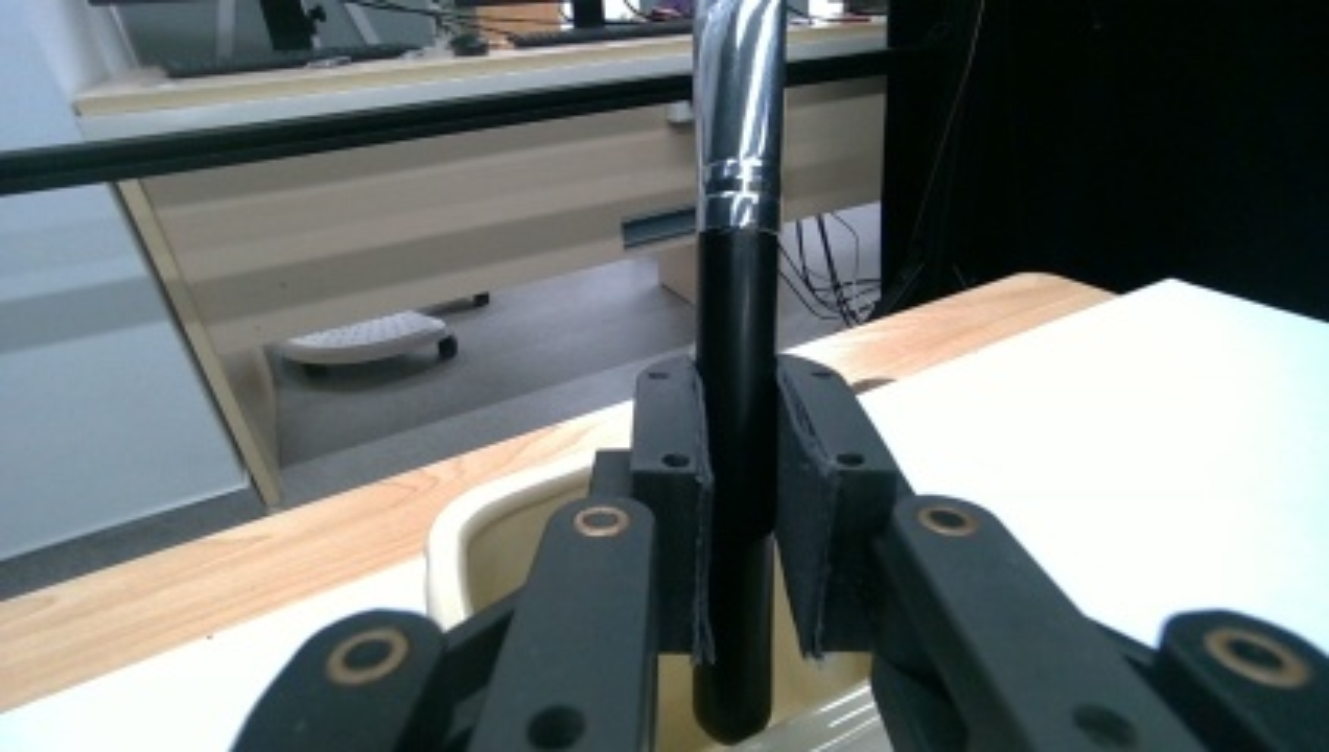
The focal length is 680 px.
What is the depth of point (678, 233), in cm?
153.0
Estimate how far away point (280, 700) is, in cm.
5.1
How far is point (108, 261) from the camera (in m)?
1.03
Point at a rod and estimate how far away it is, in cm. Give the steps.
Pixel: (741, 365)
Endpoints: (700, 371), (772, 371)
Apparent size = 772 − 700 = 72 px
Physical size ≈ 1.1 cm
Depth = focal length × physical size ÷ apparent size = 680 × 1.1 ÷ 72 = 10.4 cm
